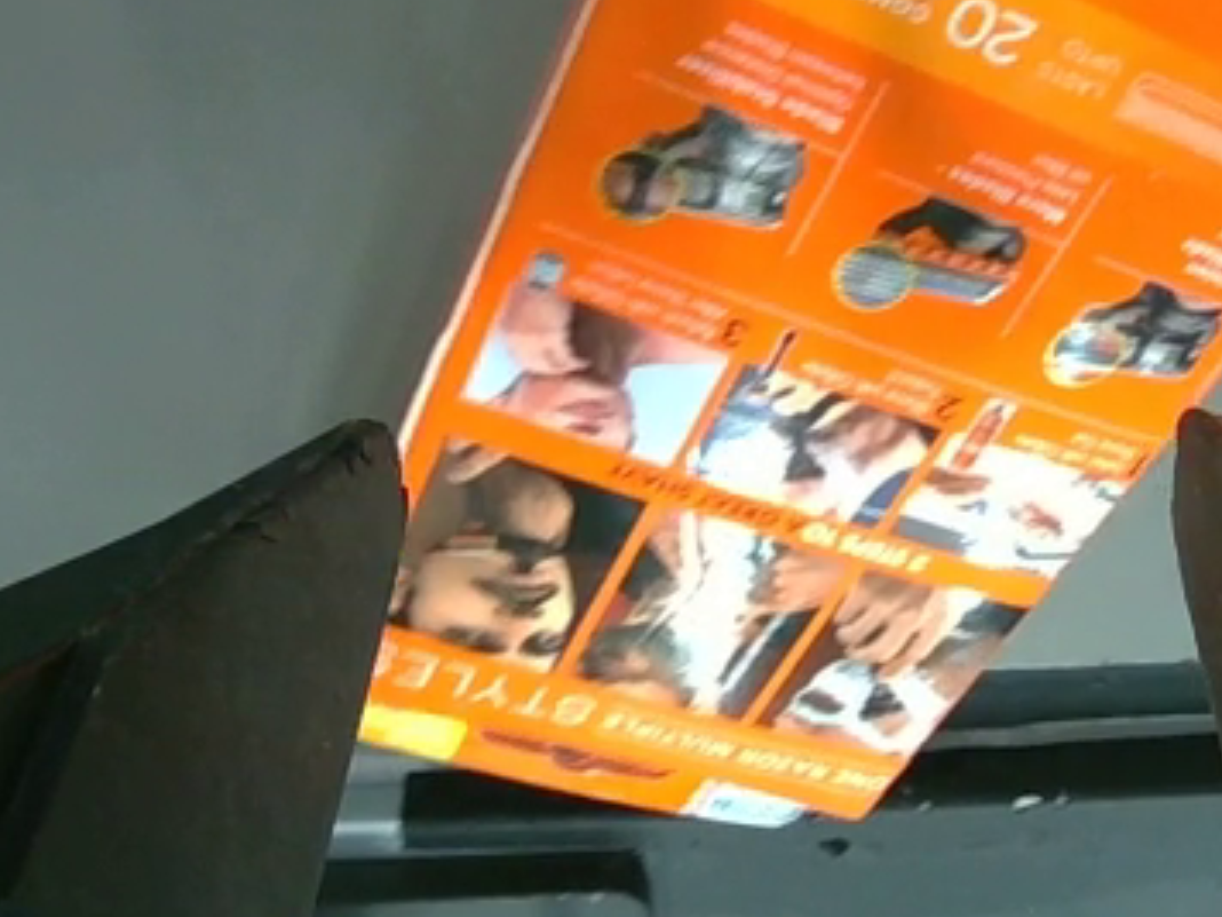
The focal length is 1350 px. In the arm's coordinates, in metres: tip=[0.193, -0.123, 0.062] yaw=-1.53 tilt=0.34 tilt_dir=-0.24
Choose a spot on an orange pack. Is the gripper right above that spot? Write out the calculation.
Orange pack: at (1004, 36)
Going straight down, the gripper lands at: (763, 316)
Error right in the picture ≈ 0.029 m
Error up in the picture ≈ 0.037 m
Picture right, in the arm's axes = (cos(yaw), sin(yaw)) = (cos(-1.53), sin(-1.53)) = (0.041, -0.999)
Picture up, in the arm's axes = (-sin(yaw), cos(yaw)) = (0.999, 0.041)
Move = error right · picture right + error up · picture up = 0.029 · (0.041, -0.999) + 0.037 · (0.999, 0.041) = (0.038, -0.027) m
New position = tip + move = (0.193, -0.123) + (0.038, -0.027) = (0.231, -0.150) m
Length of the move = √(0.038² + (-0.027)²) = 0.047 m
Lined up (within 0.02 m)? 0.047 ≥ 0.02, so no
